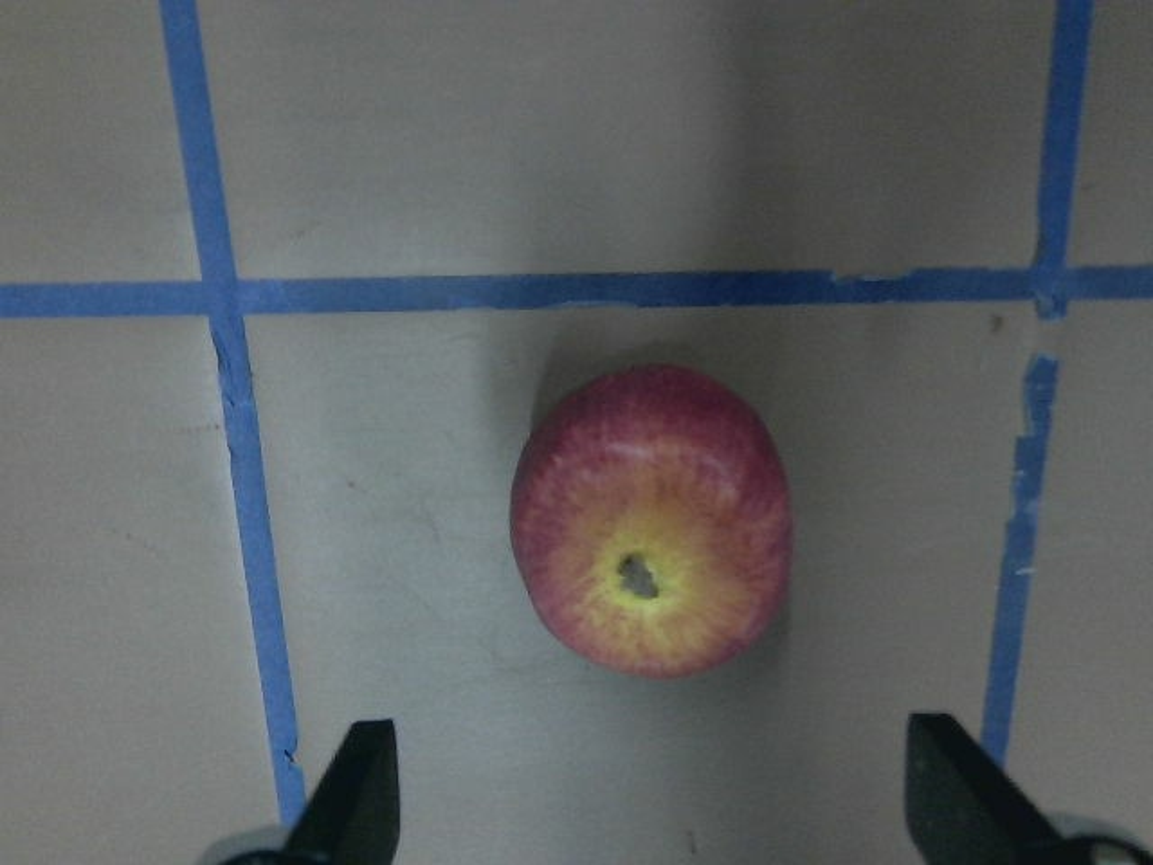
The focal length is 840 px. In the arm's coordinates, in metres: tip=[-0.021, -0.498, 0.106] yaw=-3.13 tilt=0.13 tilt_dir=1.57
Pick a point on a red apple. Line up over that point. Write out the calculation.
Red apple: pixel (653, 519)
Where the gripper would land: (634, 631)
Gap right in the picture ≈ 0.004 m
Gap up in the picture ≈ 0.028 m
Picture right, in the arm's axes = (cos(yaw), sin(yaw)) = (cos(-3.13), sin(-3.13)) = (-1.000, -0.012)
Picture up, in the arm's axes = (-sin(yaw), cos(yaw)) = (0.012, -1.000)
Move = gap right × picture right + gap up × picture up = 0.004 × (-1.000, -0.012) + 0.028 × (0.012, -1.000) = (-0.004, -0.028) m
Goal = tip + move = (-0.021, -0.498) + (-0.004, -0.028) = (-0.025, -0.526) m
Length of the move = √((-0.004)² + (-0.028)²) = 0.028 m
Already lined up (within 0.02 m)? 0.028 ≥ 0.02, so no
